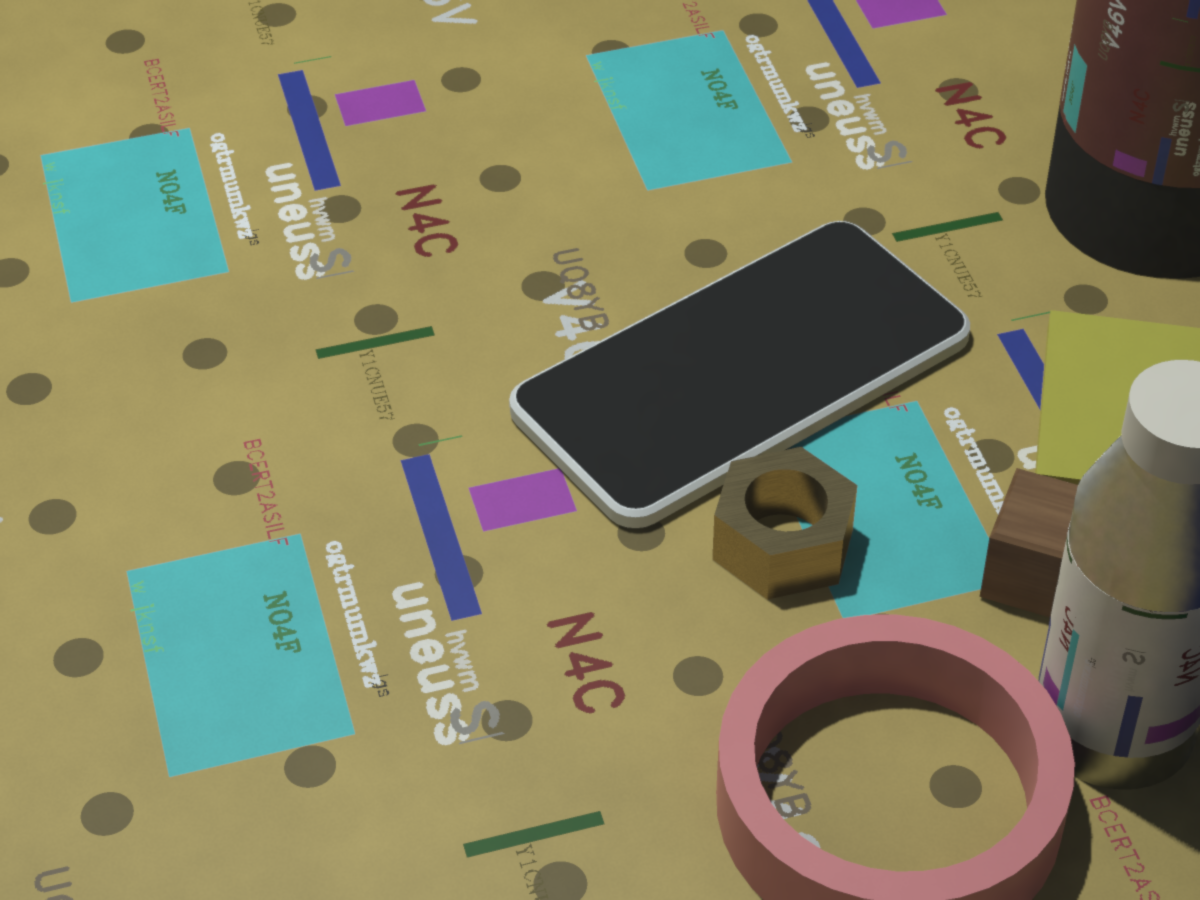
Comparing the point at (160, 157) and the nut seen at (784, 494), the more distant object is the point at (160, 157).
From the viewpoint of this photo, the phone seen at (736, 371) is 79 cm away.
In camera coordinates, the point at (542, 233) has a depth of 84 cm.
